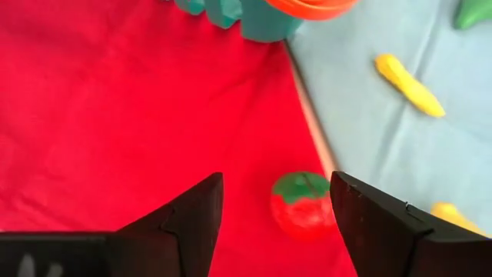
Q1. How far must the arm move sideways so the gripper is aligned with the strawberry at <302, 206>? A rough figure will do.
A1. Right 23 mm.

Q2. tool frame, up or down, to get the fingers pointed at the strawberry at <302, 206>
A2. Down.

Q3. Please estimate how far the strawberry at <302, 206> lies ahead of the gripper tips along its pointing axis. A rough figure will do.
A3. Approximately 33 mm.

